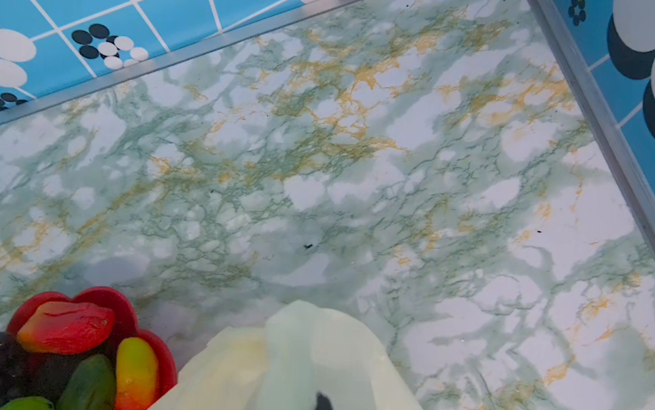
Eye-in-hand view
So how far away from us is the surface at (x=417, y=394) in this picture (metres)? Looks like 0.385 m.
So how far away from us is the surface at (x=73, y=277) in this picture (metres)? Looks like 0.468 m.
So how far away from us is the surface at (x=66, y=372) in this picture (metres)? Looks like 0.387 m.
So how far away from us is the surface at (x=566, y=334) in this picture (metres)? Looks like 0.380 m.
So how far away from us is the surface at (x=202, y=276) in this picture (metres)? Looks like 0.446 m.
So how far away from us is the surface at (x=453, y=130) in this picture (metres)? Looks like 0.449 m.
